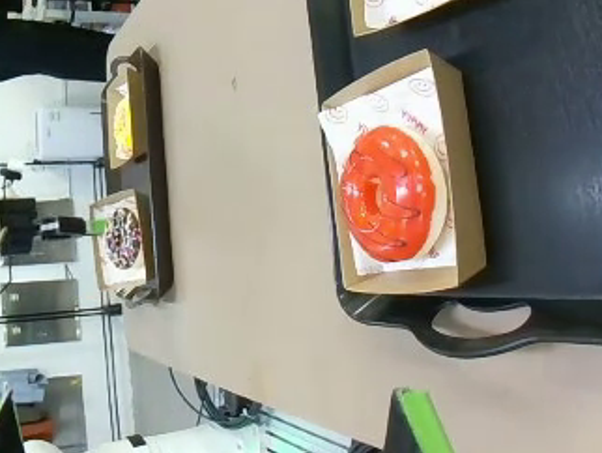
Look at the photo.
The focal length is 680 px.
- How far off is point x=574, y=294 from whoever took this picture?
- 35.4 centimetres
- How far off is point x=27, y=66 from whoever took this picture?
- 282.7 centimetres
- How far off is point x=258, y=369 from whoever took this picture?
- 71.7 centimetres
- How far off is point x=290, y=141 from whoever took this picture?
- 63.0 centimetres
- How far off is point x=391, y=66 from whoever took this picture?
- 43.0 centimetres
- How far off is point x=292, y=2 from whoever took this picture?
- 61.0 centimetres
